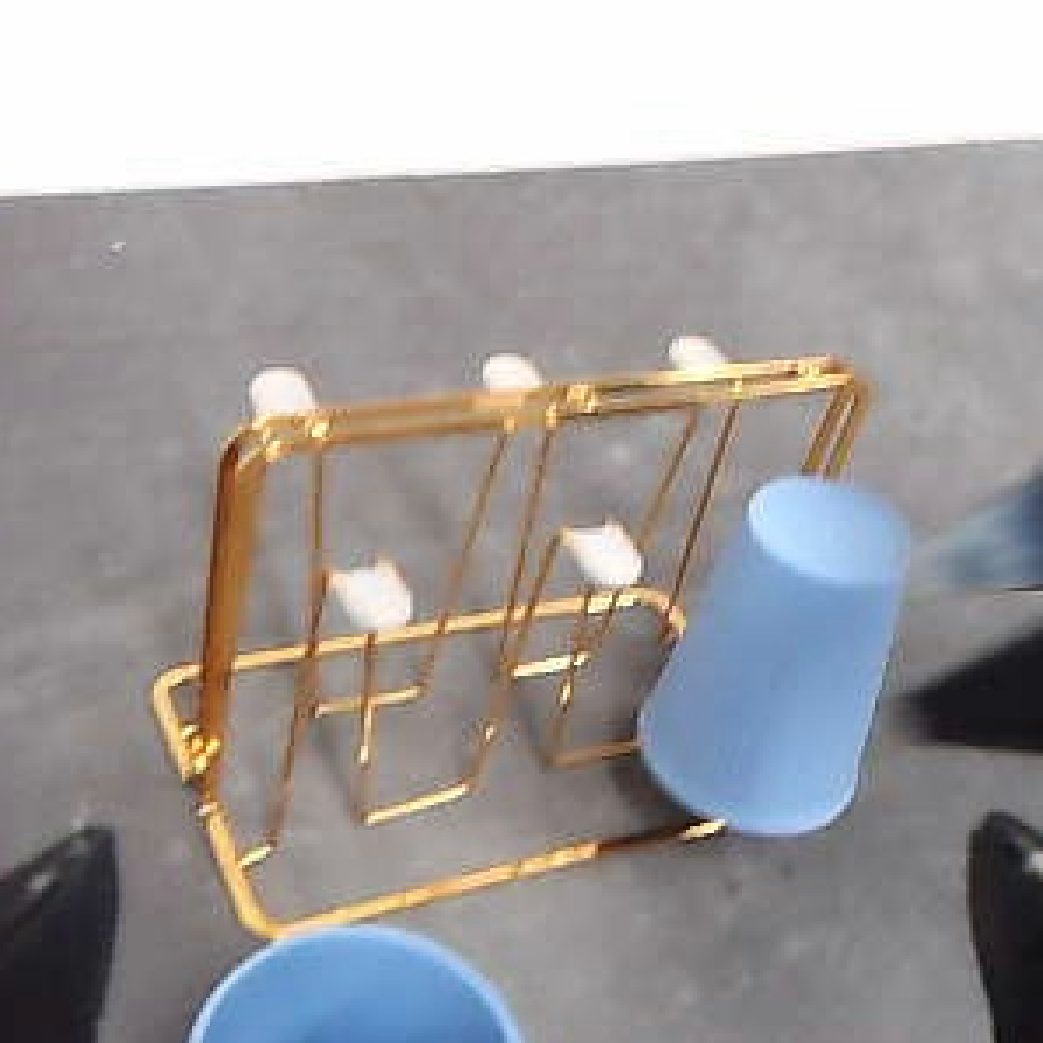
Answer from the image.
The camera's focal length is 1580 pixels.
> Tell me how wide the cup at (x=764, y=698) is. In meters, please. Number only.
0.067
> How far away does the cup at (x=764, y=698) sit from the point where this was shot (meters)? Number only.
0.539
